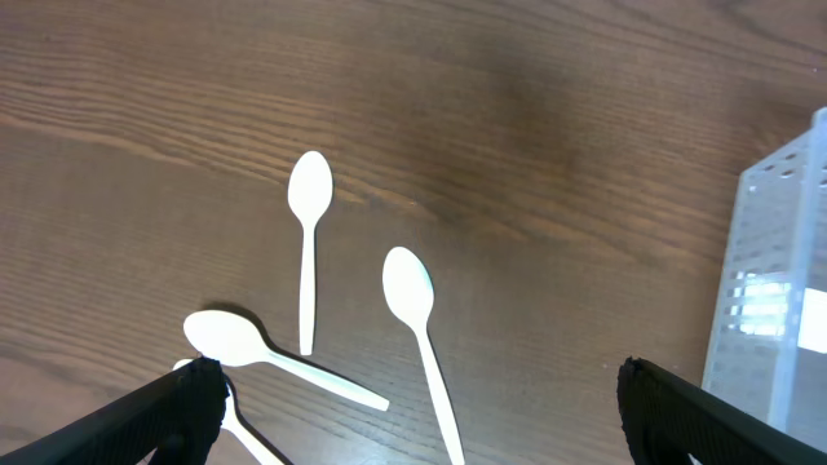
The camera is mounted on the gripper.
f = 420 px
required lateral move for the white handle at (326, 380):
left
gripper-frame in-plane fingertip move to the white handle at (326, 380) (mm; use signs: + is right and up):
(-69, -172)
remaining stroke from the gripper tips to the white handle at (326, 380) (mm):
169
